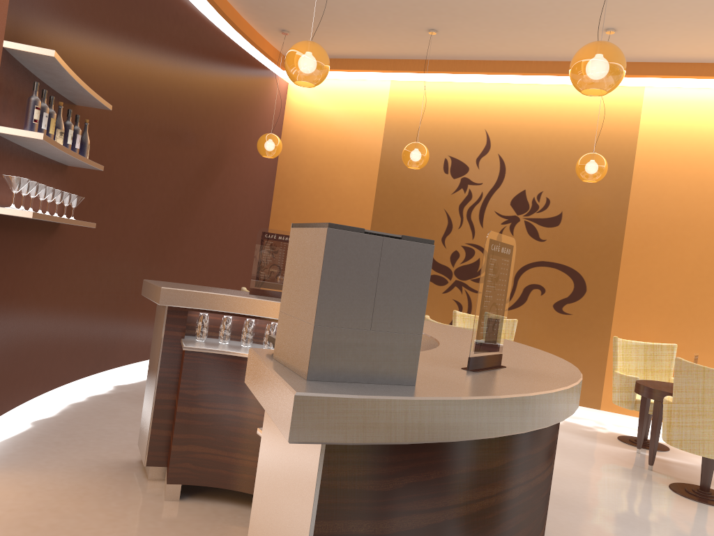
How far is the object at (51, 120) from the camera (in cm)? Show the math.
Opposite edges: (54, 96), (50, 137)
Physical size ~ 24.8 cm
Apparent size = sqrt((54 - 50)**2 + (137 - 96)**2) = 41 px
Focal length ~ 620 px
Depth = focal length * physical size / apparent size = 620 * 24.8 / 41 = 375.0 cm
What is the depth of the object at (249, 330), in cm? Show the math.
Opposite edges: (250, 318), (247, 345)
Physical size ~ 15.9 cm
Apparent size = sqrt((250 - 247)**2 + (345 - 318)**2) = 27 px
Depth = focal length * physical size / apparent size = 620 * 15.9 / 27 = 365.1 cm
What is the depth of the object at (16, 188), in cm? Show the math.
Opposite edges: (15, 176), (15, 208)
Physical size ~ 17.9 cm
Apparent size = 208 - 176 = 32 px
Depth = focal length * physical size / apparent size = 620 * 17.9 / 32 = 346.8 cm
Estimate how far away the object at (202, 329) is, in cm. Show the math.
Opposite edges: (203, 312), (201, 341)
Physical size ~ 16.3 cm
Apparent size = sqrt((203 - 201)**2 + (341 - 312)**2) = 29 px
Depth = focal length * physical size / apparent size = 620 * 16.3 / 29 = 348.5 cm
